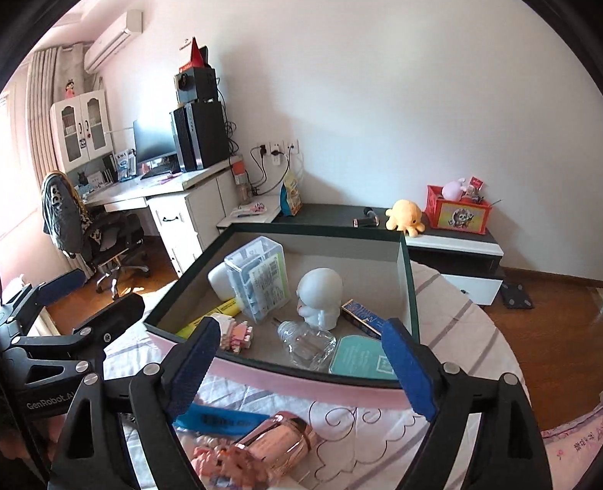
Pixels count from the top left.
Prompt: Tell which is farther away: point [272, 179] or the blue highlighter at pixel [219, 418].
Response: point [272, 179]

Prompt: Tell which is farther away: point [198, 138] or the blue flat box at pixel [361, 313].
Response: point [198, 138]

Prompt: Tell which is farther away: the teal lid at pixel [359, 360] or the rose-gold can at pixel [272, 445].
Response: the teal lid

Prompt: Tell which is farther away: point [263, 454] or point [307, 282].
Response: point [307, 282]

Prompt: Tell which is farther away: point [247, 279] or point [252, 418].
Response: point [247, 279]

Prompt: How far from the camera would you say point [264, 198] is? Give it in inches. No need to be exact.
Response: about 55 in

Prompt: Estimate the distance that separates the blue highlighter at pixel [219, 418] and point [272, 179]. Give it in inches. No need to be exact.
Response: about 52 in

